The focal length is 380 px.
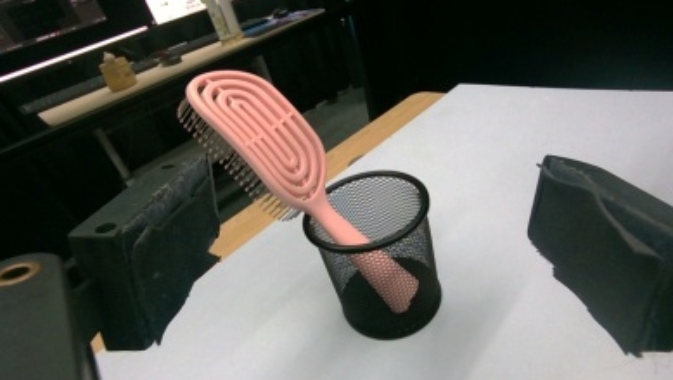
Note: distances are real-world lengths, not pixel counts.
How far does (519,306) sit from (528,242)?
0.230ft

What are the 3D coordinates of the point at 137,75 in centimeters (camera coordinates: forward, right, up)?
(129.3, -67.8, 39.3)

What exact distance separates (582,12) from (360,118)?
1433 millimetres

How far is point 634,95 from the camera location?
46.4 centimetres

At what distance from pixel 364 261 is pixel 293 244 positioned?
0.19 m

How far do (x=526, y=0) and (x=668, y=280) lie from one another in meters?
1.19

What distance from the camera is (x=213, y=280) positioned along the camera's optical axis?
40.1cm

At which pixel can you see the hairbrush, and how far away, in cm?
(267, 144), 25.3 cm

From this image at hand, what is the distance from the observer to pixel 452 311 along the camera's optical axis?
288 millimetres

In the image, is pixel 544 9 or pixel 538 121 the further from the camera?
pixel 544 9

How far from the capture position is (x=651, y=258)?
0.06m

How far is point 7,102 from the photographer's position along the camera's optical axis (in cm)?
124.5

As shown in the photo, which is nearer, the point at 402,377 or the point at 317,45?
the point at 402,377

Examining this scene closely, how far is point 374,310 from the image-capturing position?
275 mm

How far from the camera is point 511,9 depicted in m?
1.06

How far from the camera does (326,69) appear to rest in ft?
8.30

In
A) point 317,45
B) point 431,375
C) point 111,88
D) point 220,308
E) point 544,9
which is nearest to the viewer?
point 431,375

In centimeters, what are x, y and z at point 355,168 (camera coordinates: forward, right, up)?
(51.2, 2.6, 2.9)
